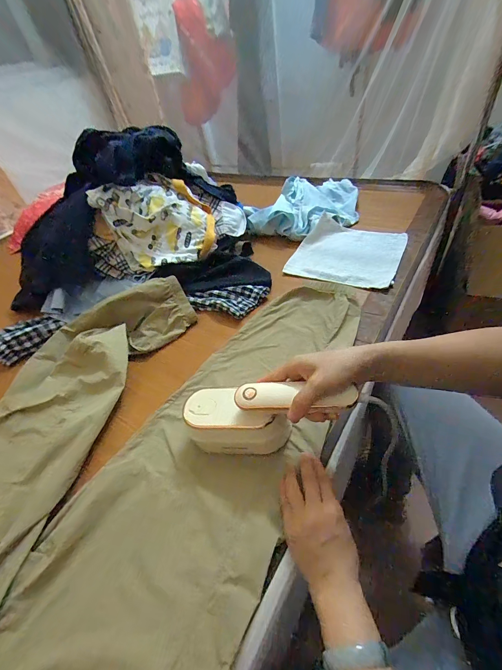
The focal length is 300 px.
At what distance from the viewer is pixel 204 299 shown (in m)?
0.64

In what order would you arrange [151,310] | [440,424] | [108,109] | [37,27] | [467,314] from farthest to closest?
[108,109], [37,27], [467,314], [151,310], [440,424]

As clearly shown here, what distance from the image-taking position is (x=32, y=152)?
3.933 feet

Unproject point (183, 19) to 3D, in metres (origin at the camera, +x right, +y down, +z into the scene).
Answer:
(-0.269, -1.258, 1.185)

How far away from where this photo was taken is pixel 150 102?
1469mm

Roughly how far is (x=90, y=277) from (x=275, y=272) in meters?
0.44

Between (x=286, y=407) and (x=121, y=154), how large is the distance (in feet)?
2.00

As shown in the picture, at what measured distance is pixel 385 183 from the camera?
3.065ft

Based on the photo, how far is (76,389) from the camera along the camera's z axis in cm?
51.4

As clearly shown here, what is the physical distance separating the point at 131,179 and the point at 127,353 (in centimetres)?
37.8

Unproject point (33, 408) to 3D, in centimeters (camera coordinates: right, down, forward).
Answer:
(-36.8, 12.4, 50.1)

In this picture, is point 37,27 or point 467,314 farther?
point 37,27

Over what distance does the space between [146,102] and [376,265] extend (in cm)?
150.5

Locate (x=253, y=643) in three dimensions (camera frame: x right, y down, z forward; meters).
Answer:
(0.002, 0.282, 0.271)

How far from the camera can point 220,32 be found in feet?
4.07

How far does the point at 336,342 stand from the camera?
1.699 feet

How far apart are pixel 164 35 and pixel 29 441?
5.286 ft

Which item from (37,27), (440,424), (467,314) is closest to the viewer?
(440,424)

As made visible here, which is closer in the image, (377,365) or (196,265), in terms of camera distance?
(377,365)

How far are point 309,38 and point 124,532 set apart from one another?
1.70m

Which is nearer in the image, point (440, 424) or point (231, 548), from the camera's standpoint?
point (231, 548)

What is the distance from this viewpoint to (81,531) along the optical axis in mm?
355

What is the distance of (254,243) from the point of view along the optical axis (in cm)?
77.7
